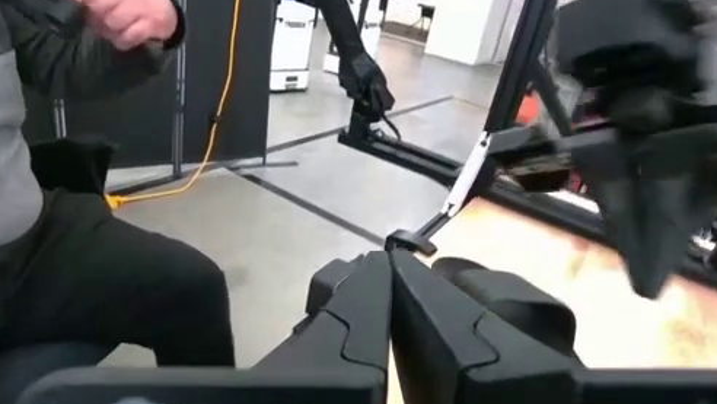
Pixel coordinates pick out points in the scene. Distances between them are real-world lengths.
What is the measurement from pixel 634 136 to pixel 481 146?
0.534 metres

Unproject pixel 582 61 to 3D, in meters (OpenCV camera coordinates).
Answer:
(0.105, -0.065, 0.226)

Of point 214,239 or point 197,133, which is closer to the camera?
point 214,239

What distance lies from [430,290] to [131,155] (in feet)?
8.542

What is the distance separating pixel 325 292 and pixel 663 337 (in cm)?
40.0

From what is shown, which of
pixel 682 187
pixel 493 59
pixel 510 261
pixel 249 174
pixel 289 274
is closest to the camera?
pixel 682 187

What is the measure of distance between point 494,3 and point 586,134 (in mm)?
5815

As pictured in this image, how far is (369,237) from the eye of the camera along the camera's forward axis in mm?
2415

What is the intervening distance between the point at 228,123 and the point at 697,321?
2436mm

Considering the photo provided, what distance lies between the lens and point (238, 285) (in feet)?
6.193

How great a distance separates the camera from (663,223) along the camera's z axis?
229 millimetres

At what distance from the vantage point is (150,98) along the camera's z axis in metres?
2.285

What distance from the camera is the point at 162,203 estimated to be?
7.686ft

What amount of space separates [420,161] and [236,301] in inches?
45.90

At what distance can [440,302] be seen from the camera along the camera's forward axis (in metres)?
0.079

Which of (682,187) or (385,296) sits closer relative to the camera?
(385,296)

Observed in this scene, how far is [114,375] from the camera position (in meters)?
0.036

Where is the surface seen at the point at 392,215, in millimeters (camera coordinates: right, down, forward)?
(188, 73, 2684)

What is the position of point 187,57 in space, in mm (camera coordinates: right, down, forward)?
(-834, -701, 2288)

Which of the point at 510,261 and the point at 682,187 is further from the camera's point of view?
the point at 510,261

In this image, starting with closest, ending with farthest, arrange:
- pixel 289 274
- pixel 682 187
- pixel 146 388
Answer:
pixel 146 388 → pixel 682 187 → pixel 289 274

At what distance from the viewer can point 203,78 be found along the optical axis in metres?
2.404

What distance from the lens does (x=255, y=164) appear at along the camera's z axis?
295.1 cm
